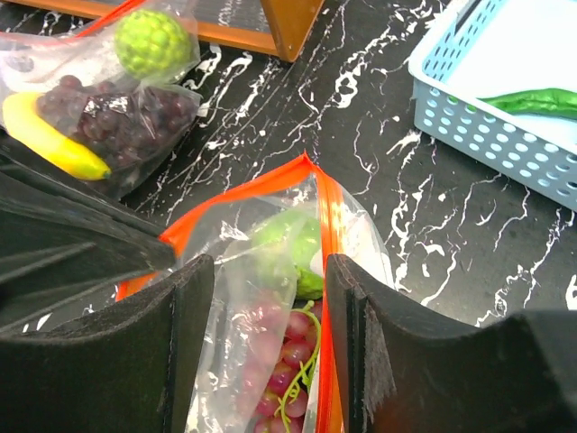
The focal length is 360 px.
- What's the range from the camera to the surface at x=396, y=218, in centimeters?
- About 31.8 cm from the camera.
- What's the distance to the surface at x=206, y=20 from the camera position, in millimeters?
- I'd say 435 mm.
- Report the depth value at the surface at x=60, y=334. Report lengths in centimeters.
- Roughly 6.6 cm from the viewpoint.
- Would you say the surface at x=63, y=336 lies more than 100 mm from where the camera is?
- No
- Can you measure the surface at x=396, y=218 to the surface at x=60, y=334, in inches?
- Approximately 11.4 in.
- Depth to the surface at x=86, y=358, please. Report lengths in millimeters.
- Around 57 mm.
